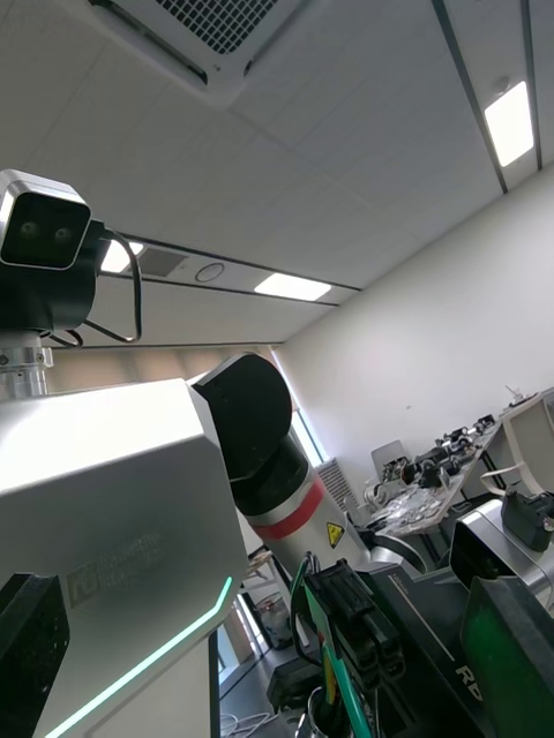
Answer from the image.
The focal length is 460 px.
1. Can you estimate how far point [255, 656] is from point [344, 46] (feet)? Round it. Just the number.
12
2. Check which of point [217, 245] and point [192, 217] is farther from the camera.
point [217, 245]
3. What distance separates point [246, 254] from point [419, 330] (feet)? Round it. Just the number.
8
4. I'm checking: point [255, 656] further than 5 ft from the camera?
Yes.
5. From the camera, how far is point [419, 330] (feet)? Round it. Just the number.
17
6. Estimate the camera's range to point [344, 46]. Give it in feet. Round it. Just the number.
7
